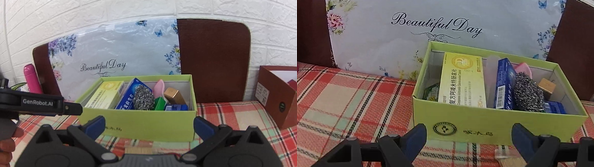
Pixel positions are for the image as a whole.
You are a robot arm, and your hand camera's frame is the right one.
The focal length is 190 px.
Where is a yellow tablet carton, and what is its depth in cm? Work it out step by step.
Position in the image: (463, 84)
Opposite edges: (440, 77), (484, 82)
Apparent size = sqrt((484 - 440)^2 + (82 - 77)^2) = 44 px
Physical size ≈ 6.6 cm
Distance = focal length * physical size / apparent size = 190 * 6.6 / 44 = 28.5 cm
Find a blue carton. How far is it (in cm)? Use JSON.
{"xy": [505, 84], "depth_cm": 28.7}
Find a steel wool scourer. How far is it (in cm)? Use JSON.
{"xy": [528, 92], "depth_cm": 28.1}
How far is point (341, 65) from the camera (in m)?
0.381
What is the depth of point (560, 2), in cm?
32.2
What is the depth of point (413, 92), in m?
0.239
